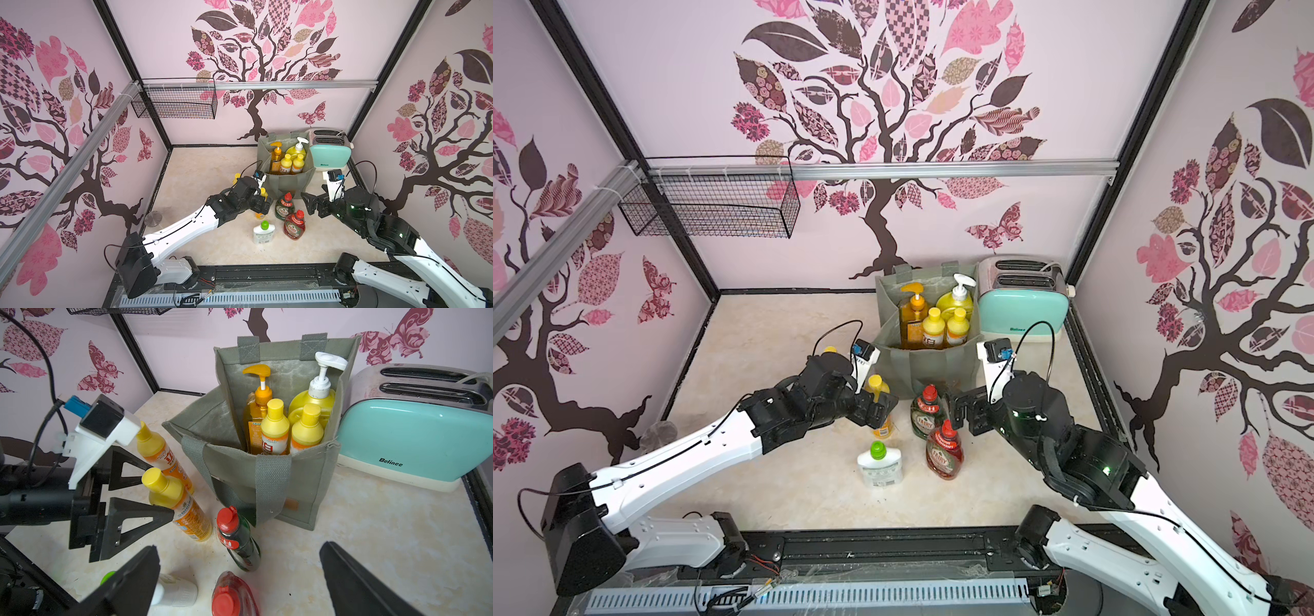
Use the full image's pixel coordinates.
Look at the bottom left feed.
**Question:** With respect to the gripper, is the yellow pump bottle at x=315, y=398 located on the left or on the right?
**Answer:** right

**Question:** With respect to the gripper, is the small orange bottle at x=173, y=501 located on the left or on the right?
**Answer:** left

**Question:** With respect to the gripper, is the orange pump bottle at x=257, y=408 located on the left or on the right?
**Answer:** right

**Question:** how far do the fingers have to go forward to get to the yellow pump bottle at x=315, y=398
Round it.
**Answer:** 27 centimeters

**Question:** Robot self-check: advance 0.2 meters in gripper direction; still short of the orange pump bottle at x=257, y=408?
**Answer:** yes

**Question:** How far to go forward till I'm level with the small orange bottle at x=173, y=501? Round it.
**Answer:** 15 centimeters

